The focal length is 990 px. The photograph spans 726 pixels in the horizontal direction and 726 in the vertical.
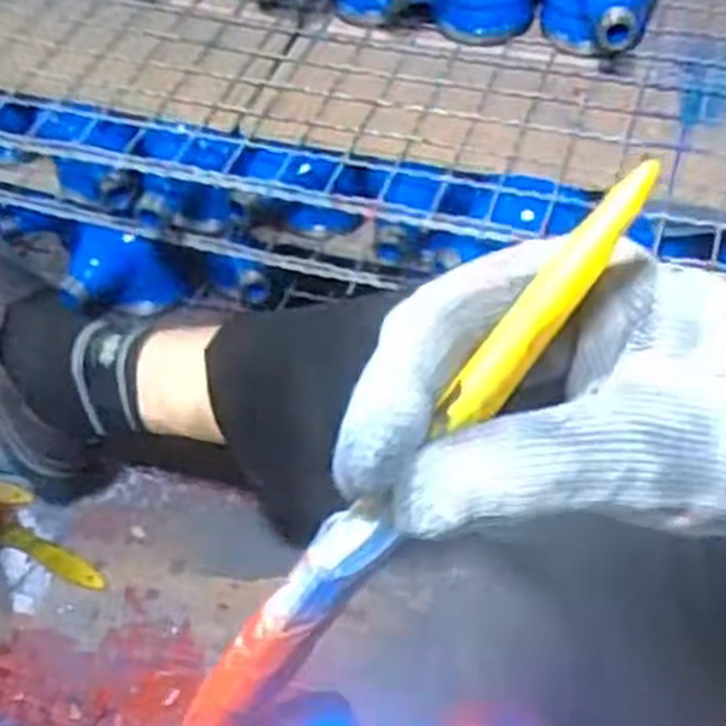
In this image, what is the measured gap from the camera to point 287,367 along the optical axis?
2.136ft

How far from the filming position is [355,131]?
0.688m

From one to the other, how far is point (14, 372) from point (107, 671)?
0.234 metres

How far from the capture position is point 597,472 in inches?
8.83

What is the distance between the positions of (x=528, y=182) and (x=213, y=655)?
1.389 feet

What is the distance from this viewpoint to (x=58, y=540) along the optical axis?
0.835m

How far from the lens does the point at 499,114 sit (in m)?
0.693

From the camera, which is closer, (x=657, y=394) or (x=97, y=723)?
(x=657, y=394)

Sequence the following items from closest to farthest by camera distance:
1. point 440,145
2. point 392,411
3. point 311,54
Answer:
point 392,411
point 440,145
point 311,54

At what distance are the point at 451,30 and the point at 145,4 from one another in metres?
0.236

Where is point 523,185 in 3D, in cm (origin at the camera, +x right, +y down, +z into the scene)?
(10.6, -11.4, 65.6)

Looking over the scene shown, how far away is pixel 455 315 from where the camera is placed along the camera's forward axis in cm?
22.6

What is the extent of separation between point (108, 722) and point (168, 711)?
43 mm

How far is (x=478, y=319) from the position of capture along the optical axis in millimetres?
226

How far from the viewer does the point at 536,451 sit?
221 millimetres

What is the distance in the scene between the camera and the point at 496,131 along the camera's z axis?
0.681 meters

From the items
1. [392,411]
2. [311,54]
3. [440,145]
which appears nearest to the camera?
[392,411]

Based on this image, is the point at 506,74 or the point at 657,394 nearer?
the point at 657,394

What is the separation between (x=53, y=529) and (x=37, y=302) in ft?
0.699

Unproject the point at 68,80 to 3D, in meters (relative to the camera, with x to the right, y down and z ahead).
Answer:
(-0.204, -0.195, 0.732)

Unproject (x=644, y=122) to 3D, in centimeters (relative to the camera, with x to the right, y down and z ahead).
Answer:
(19.2, -16.1, 68.3)

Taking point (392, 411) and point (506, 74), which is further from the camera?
point (506, 74)

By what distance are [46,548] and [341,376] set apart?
31.9 centimetres
